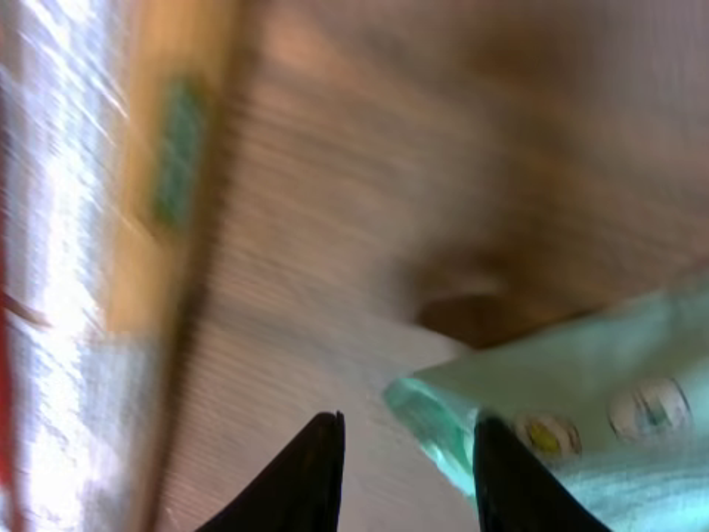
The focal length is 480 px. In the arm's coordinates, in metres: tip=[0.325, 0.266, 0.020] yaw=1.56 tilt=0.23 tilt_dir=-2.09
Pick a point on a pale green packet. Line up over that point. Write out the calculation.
Pale green packet: pixel (694, 404)
Where the gripper would land: (426, 385)
Offset right in the image ~ 0.058 m
Offset up in the image ~ 0.003 m
Image right, in the arm's axes = (cos(yaw), sin(yaw)) = (cos(1.56), sin(1.56)) = (0.011, 1.000)
Image up, in the arm's axes = (-sin(yaw), cos(yaw)) = (-1.000, 0.011)
Move = offset right * image right + offset up * image up = 0.058 * (0.011, 1.000) + 0.003 * (-1.000, 0.011) = (-0.002, 0.058) m
Target = tip + move = (0.325, 0.266) + (-0.002, 0.058) = (0.323, 0.324) m
Length of the move = sqrt((-0.002)**2 + 0.058**2) = 0.058 m
Already lined up (within 0.02 m)? 0.058 >= 0.02, so no
